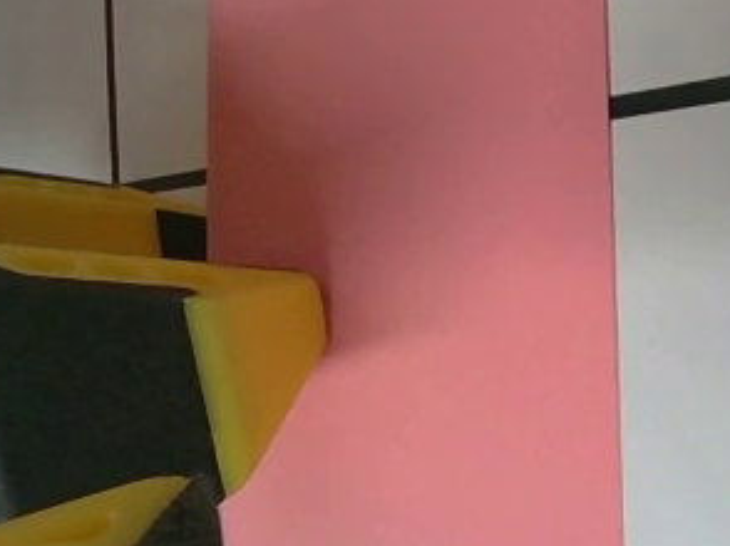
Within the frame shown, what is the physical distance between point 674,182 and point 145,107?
0.505 feet

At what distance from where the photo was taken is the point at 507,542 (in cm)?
18.3

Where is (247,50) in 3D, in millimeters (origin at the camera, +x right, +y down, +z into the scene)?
(-27, -51, 226)

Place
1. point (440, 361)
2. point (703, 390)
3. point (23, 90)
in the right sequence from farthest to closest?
point (23, 90) > point (440, 361) > point (703, 390)

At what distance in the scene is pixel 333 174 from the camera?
20.9cm

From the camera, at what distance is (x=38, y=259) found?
0.16 m

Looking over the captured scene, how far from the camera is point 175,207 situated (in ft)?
0.75

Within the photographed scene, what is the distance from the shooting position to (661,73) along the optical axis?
154 millimetres

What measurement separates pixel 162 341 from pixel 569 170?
7.3 cm

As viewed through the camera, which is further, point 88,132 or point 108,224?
point 88,132

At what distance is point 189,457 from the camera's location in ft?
0.54

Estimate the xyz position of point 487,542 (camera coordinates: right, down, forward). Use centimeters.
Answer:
(2.3, 4.9, 18.7)

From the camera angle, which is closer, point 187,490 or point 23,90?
point 187,490

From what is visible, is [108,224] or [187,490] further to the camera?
[108,224]

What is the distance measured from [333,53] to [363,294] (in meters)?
0.05

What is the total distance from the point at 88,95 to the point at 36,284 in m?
0.14

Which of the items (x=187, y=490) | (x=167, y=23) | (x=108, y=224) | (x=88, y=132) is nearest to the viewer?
(x=187, y=490)

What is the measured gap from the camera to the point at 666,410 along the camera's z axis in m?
0.16

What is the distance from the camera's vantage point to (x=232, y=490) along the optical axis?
172mm

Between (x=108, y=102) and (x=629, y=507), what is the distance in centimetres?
17.9

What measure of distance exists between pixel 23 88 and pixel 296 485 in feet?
0.52

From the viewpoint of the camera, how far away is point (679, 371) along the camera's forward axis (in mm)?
156

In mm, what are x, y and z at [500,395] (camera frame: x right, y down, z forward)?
(25, 22, 182)
